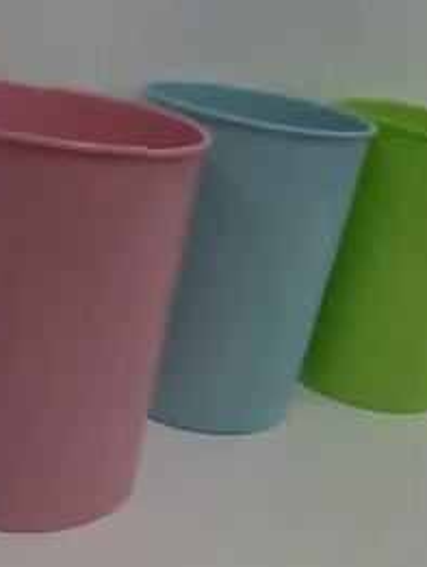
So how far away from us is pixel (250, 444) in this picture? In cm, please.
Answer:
Its depth is about 62.1cm.
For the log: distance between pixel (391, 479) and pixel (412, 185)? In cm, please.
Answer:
Approximately 21.5cm.
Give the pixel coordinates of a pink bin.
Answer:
(40, 314)
